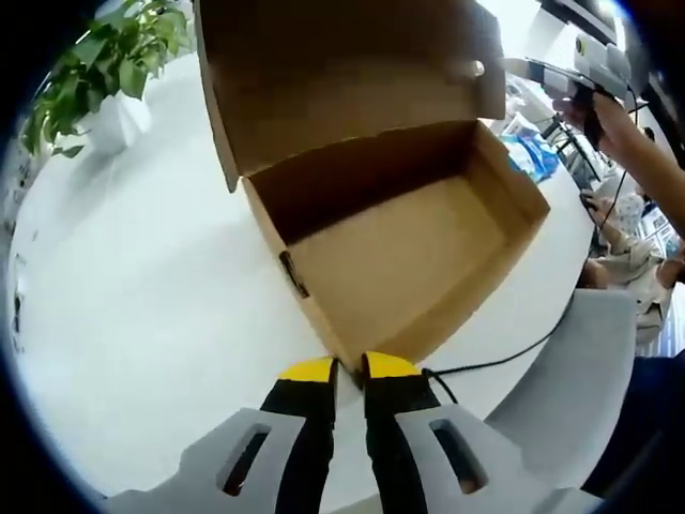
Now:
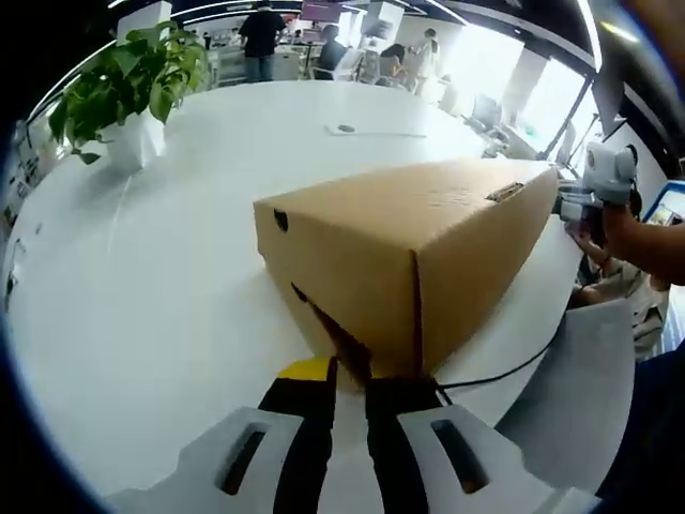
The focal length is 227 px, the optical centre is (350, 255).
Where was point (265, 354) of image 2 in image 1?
[262, 345]
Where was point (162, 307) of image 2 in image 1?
[155, 304]
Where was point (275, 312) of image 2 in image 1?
[268, 298]
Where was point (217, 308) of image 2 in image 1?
[209, 299]
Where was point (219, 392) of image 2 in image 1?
[221, 386]
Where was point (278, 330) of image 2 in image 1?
[273, 318]
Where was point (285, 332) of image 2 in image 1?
[280, 320]
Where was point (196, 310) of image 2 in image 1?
[188, 302]
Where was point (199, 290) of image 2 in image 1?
[189, 281]
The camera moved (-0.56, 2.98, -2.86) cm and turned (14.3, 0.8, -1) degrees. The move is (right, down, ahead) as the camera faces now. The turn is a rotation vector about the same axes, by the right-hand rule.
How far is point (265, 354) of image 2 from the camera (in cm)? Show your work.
In image 1: (262, 345)
Lens distortion: too large to triangulate
Depth ≈ 18.0 cm
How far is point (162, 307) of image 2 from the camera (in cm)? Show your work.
In image 1: (155, 304)
Lens distortion: too large to triangulate
Depth ≈ 17.3 cm
